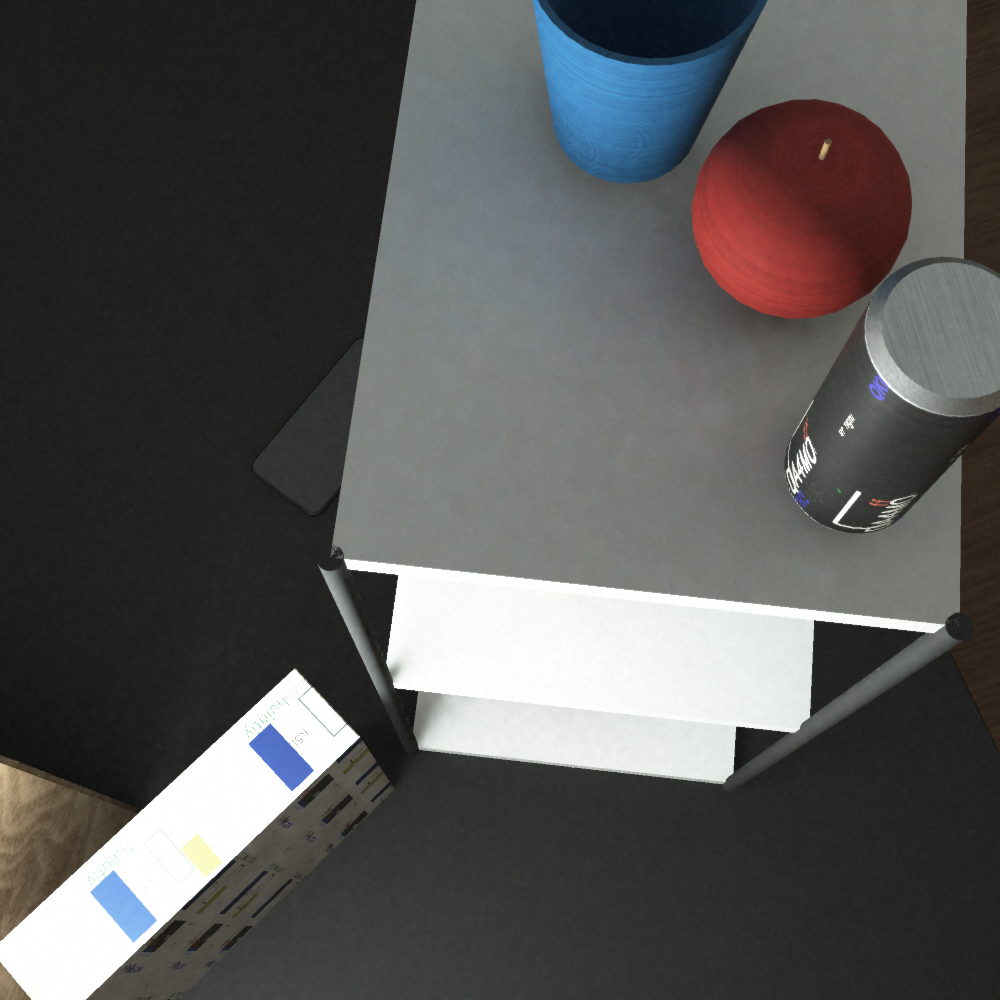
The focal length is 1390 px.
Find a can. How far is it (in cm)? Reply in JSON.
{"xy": [900, 396], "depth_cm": 42.0}
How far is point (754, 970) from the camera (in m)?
1.013
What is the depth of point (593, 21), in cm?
57.8
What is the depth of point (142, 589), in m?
1.099
